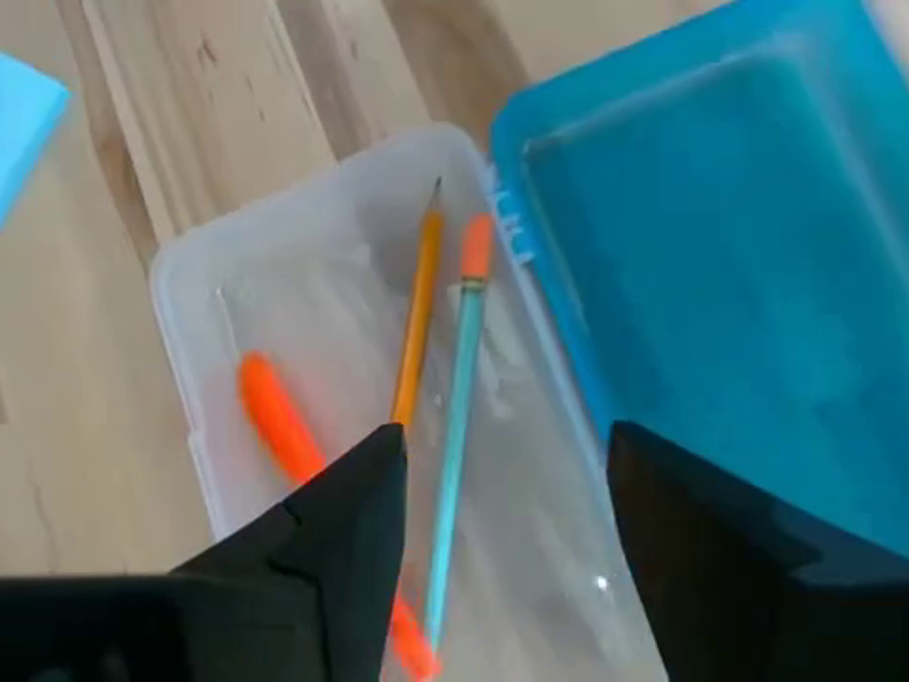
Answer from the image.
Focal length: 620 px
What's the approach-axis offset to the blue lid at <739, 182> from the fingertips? 14.7 centimetres.
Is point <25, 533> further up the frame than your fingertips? No.
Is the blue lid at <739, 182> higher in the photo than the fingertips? Yes.
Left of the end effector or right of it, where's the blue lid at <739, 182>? Right.
